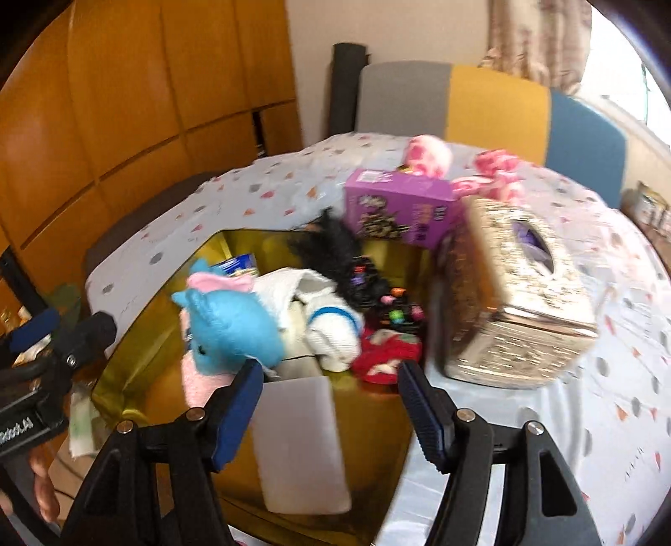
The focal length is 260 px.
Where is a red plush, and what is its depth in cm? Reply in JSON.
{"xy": [383, 347], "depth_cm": 19.1}
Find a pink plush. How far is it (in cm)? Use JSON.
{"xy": [427, 156], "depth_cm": 30.6}
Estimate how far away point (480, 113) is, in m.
0.620
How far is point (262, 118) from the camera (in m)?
1.042
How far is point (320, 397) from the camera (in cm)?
15.5
